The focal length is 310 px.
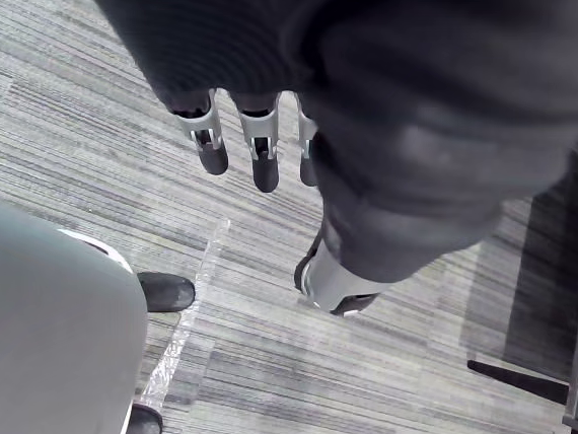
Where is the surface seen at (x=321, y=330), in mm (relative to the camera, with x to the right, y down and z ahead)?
(72, 249, 659)

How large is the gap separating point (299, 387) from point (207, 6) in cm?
69.6

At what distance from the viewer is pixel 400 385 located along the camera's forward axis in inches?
27.60

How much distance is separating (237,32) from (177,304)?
54.1cm

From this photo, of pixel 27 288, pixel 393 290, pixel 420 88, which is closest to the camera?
pixel 420 88

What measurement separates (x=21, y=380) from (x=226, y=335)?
51.2 centimetres

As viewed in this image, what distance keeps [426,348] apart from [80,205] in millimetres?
806

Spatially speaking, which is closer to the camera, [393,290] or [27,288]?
[27,288]

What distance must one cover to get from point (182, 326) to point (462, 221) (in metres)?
0.60

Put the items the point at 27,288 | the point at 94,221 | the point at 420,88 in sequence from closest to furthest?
the point at 420,88, the point at 27,288, the point at 94,221

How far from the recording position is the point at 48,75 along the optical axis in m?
0.56

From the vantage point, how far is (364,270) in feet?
0.31

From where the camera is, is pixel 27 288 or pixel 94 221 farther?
pixel 94 221

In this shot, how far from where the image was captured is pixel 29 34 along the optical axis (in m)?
0.56

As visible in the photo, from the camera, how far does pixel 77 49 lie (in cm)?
58.0

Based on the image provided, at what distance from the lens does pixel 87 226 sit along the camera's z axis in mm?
551

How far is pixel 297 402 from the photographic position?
24.59 inches

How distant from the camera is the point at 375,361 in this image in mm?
687

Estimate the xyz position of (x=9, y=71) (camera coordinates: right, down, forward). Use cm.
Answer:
(-48.1, -25.0, 54.3)

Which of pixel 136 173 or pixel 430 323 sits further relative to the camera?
pixel 430 323

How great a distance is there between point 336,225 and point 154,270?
56.6 centimetres

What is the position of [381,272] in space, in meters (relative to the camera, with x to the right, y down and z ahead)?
(0.029, 0.017, 0.093)

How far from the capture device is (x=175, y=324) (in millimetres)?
574
